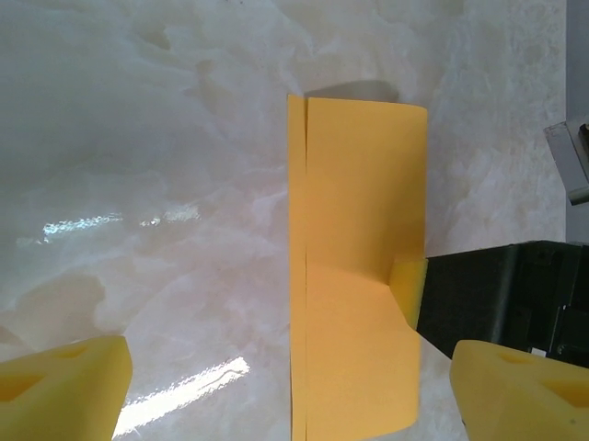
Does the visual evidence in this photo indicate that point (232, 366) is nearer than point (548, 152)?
Yes

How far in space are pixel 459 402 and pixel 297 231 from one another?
0.112 m

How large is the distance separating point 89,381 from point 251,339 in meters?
0.101

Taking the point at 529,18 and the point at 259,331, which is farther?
the point at 529,18

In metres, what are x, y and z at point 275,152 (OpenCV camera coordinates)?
(-0.006, -0.035, 0.177)

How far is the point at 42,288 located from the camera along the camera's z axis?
119 millimetres

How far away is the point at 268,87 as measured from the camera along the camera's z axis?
0.172 m

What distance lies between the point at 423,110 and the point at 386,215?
8.3 cm

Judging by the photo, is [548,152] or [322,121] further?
[548,152]

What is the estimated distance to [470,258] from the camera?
0.145 metres

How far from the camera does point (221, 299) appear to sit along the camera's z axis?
6.37 inches

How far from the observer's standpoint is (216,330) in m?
0.161

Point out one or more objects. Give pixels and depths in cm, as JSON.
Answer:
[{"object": "orange-yellow rectangle", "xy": [359, 266], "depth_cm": 21.9}]

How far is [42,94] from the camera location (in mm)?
117

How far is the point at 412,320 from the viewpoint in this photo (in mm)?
159

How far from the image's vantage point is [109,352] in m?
0.085

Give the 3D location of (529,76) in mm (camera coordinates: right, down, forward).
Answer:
(262, -160, 389)
